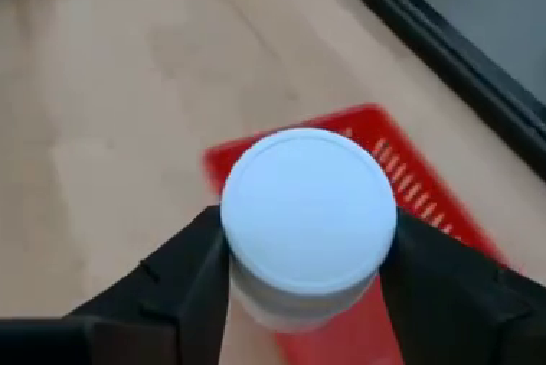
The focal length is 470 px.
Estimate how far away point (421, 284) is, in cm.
8.0
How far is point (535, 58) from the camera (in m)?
1.805
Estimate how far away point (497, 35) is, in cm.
188.8
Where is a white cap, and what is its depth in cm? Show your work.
Pixel: (309, 212)
Opposite edges: (293, 130), (327, 317)
Span in pixels = √((327 − 293)² + (317 − 130)²) = 190 px
Actual span ≈ 3.9 cm
Distance = focal length × actual span ÷ span in pixels = 470 × 3.9 ÷ 190 = 9.6 cm
